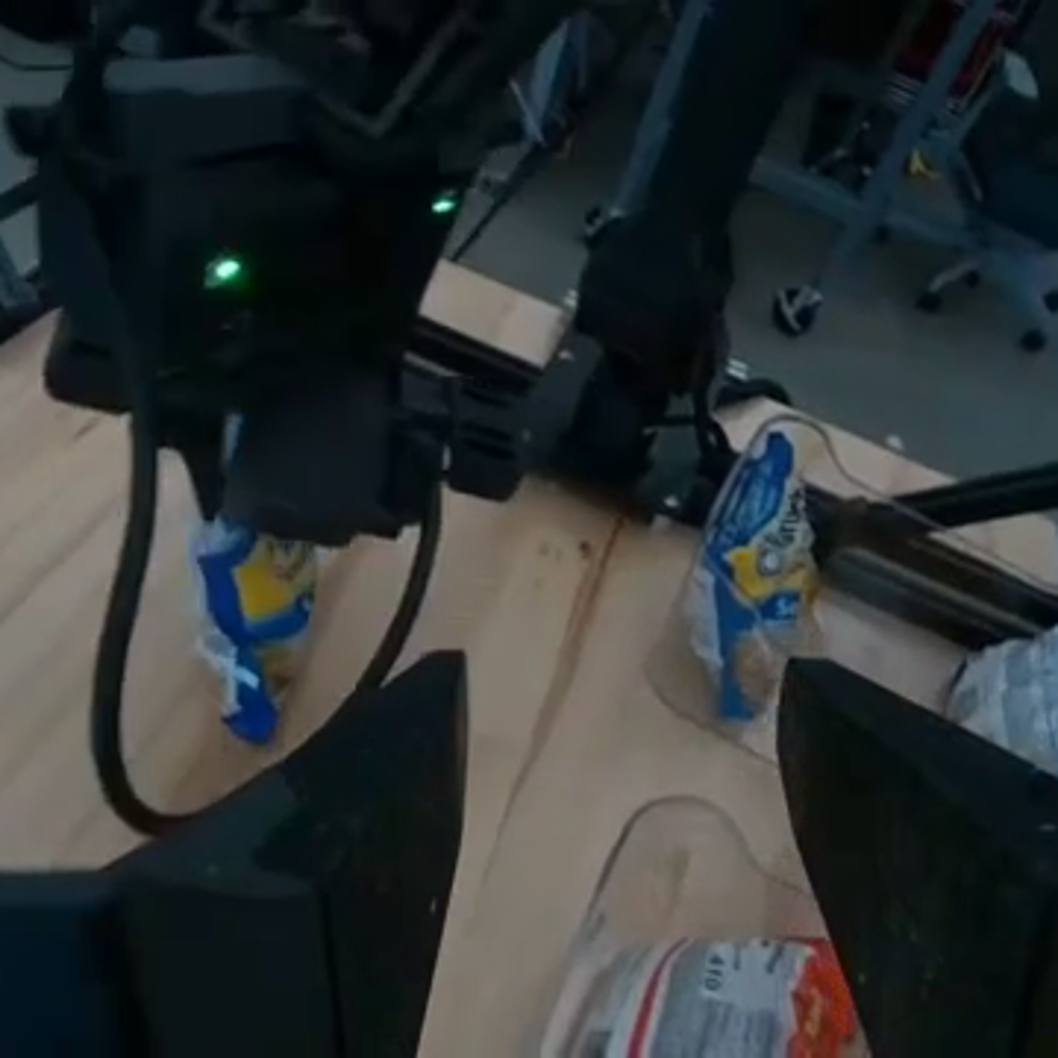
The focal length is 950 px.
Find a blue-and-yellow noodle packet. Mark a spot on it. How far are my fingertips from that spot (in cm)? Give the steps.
Where the fingertips would meet: at (638, 703), depth ≈ 11.0 cm
Blue-and-yellow noodle packet: at (756, 574), depth ≈ 48.9 cm
Ahead = object depth - fingertip depth = 48.9 - 11.0 = 37.9 cm
Right of the fingertips ≈ 9.6 cm
Down from the fingertips ≈ 0.0 cm
Total distance = √(ahead² + right² + down²) = √(37.9² + 9.6² + 0.0²) = 39.1 cm
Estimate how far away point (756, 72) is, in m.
0.456
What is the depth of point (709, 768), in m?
0.510
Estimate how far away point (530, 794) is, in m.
0.468
